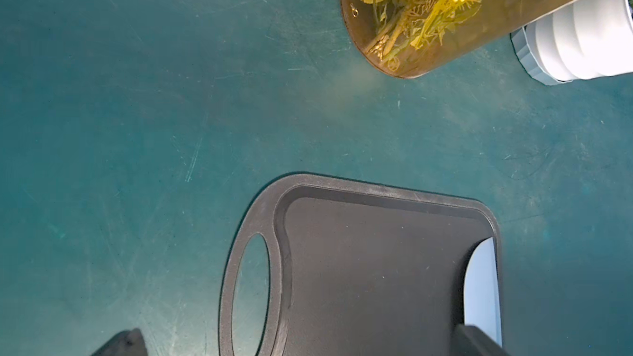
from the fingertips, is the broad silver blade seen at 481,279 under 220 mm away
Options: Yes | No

No

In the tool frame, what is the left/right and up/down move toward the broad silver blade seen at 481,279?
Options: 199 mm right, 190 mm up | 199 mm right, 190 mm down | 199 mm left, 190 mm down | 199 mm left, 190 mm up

199 mm right, 190 mm down

